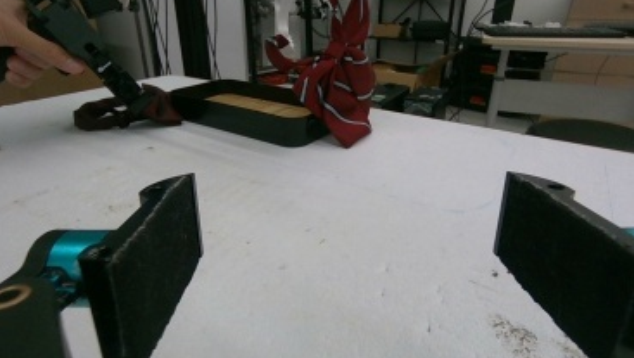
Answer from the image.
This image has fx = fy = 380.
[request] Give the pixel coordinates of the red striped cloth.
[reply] [336, 70]
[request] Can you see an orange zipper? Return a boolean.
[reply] False
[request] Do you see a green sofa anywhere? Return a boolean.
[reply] False
